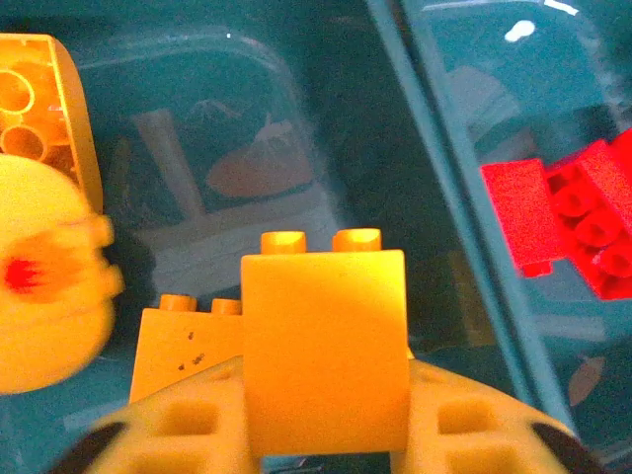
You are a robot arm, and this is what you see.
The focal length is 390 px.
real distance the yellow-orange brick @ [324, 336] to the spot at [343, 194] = 0.092 m
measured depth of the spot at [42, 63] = 0.127 m
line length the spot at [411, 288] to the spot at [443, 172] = 0.045 m
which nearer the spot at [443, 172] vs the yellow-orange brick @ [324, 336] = the yellow-orange brick @ [324, 336]
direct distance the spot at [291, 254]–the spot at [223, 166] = 0.092 m
